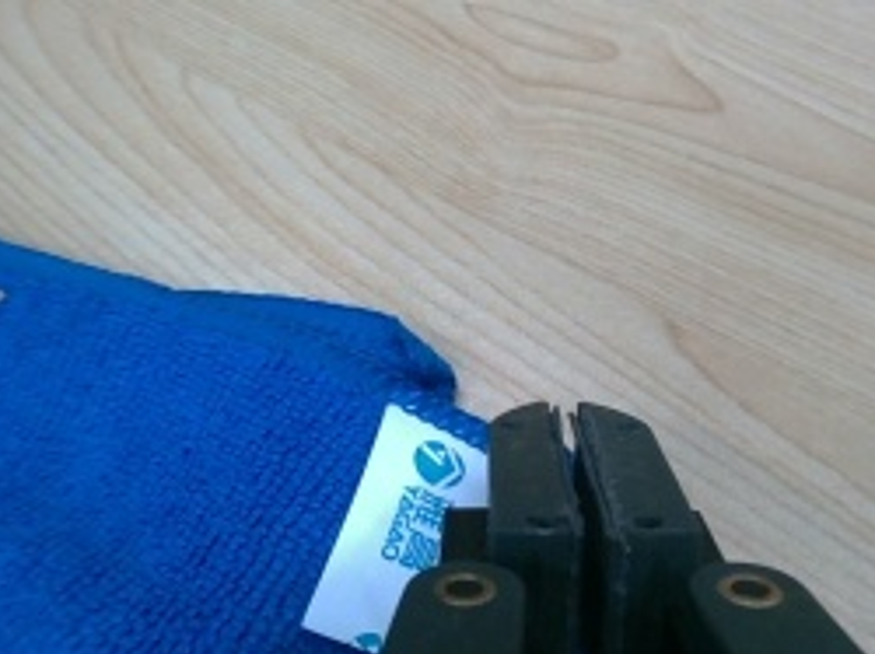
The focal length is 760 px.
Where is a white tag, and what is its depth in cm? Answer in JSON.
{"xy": [425, 477], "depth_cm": 9.6}
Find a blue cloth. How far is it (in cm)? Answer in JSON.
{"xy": [64, 438], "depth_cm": 10.2}
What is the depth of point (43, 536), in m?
0.095
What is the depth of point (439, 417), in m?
0.103
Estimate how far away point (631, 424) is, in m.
0.100
